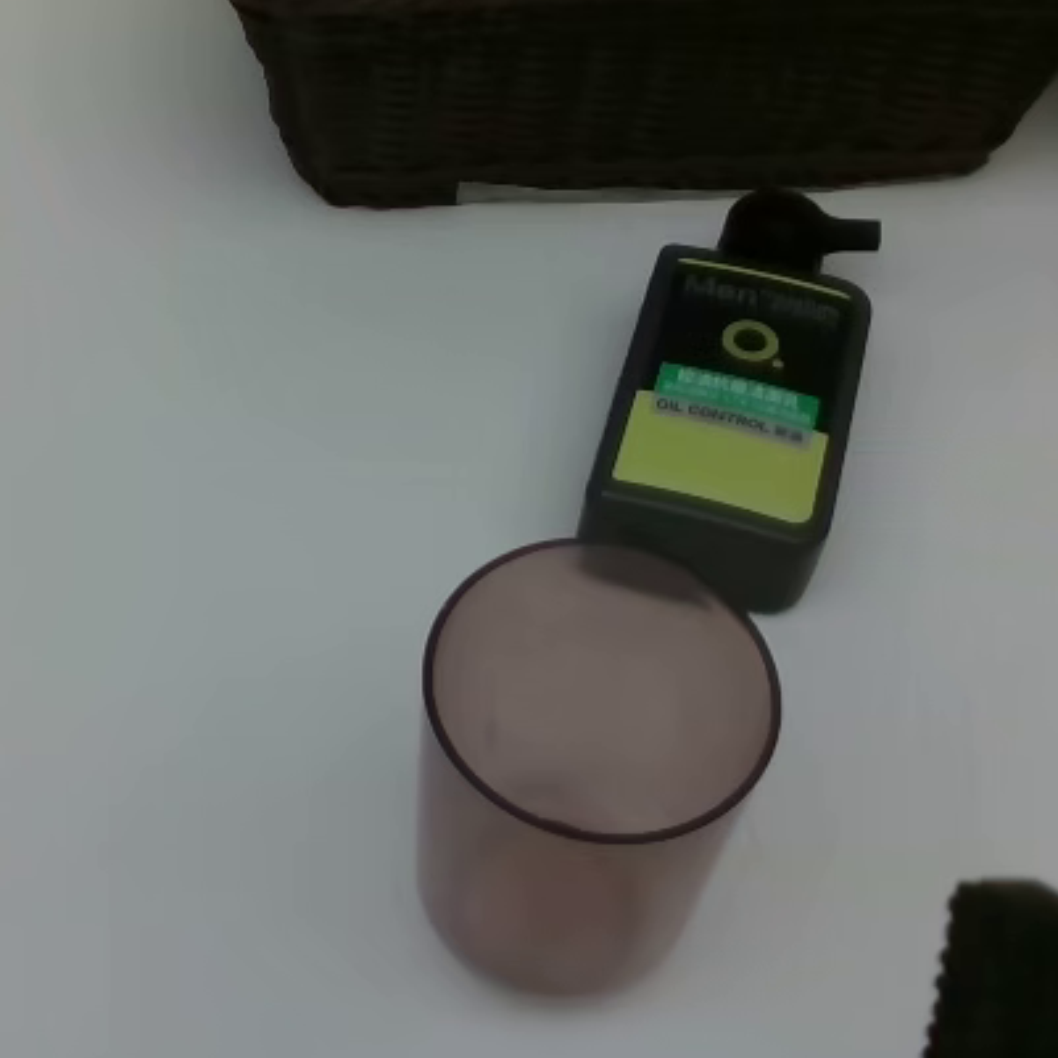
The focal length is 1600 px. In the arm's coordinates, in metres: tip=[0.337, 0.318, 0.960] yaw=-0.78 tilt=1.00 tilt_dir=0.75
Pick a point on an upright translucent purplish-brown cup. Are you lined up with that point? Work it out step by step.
Upright translucent purplish-brown cup: pixel (592, 795)
Going straight down, the gripper lands: below the image
Offset right in the image ≈ 0.069 m
Offset up in the image ≈ 0.127 m
Image right, in the arm's axes = (cos(yaw), sin(yaw)) = (cos(-0.78), sin(-0.78)) = (0.711, -0.703)
Image up, in the arm's axes = (-sin(yaw), cos(yaw)) = (0.703, 0.711)
Move = offset right × image right + offset up × image up = 0.069 × (0.711, -0.703) + 0.127 × (0.703, 0.711) = (0.138, 0.042) m
New position = tip + move = (0.337, 0.318) + (0.138, 0.042) = (0.475, 0.360) m
Distance to move = √(0.138² + 0.042²) = 0.144 m
Lined up (within 0.02 m)? 0.144 ≥ 0.02, so no
